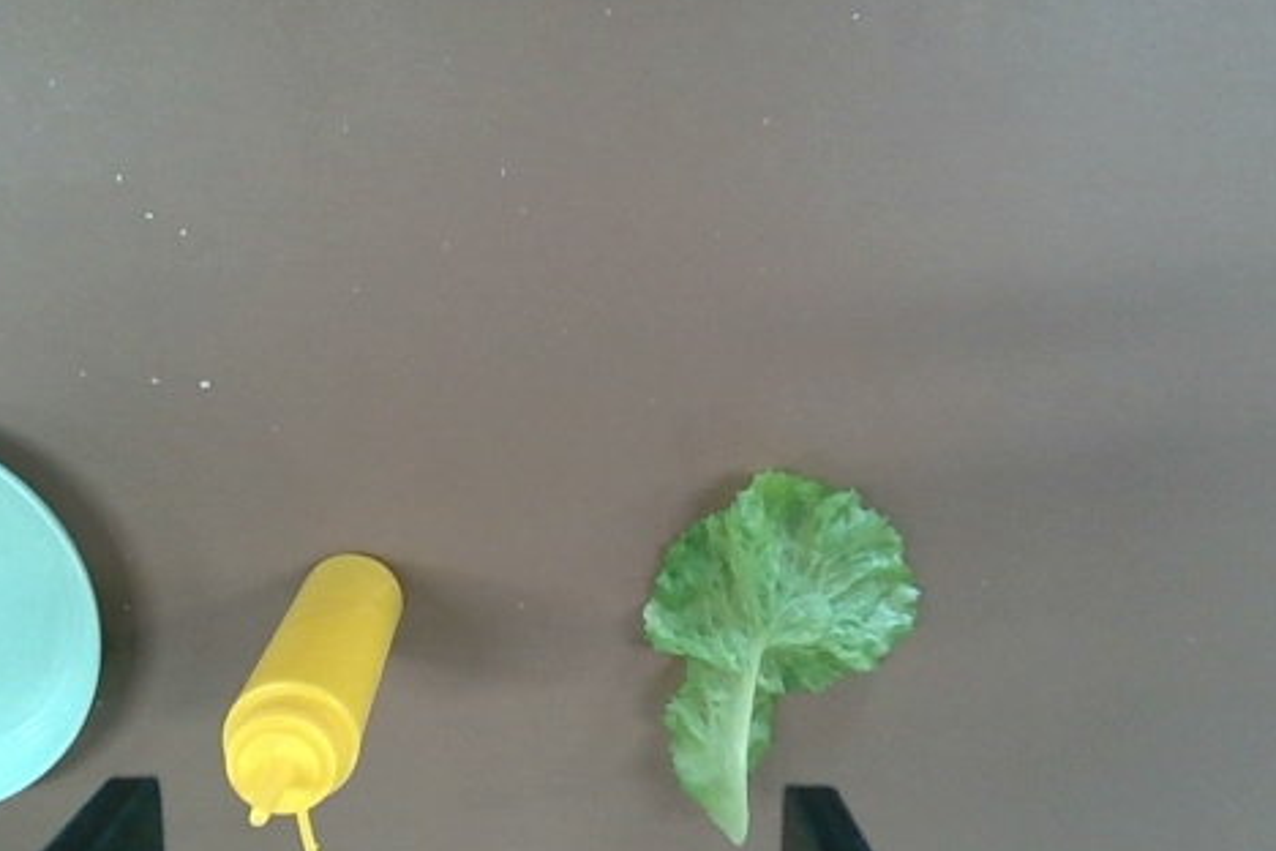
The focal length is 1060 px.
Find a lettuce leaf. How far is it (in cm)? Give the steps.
Position in the image: (783, 595)
Edges: (671, 739), (860, 499)
Apparent size = √((860 - 671)² + (739 - 499)²) = 305 px
Real size ≈ 14.3 cm
Distance from the camera = focal length · real size / apparent size = 1060 · 14.3 / 305 = 49.7 cm
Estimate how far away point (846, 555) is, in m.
0.48
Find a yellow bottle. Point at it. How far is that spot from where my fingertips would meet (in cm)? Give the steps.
Where the fingertips would meet: pixel (483, 809), depth ≈ 16.4 cm
Yellow bottle: pixel (293, 726), depth ≈ 35.2 cm
Forward = object depth - fingertip depth = 35.2 - 16.4 = 18.8 cm
Right of the fingertips ≈ -7.6 cm
Down from the fingertips ≈ 4.1 cm
Straight-line distance = √(forward² + right² + down²) = √(18.8² + (-7.6)² + 4.1²) = 20.7 cm
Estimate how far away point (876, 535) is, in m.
0.48
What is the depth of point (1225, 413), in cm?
47.6
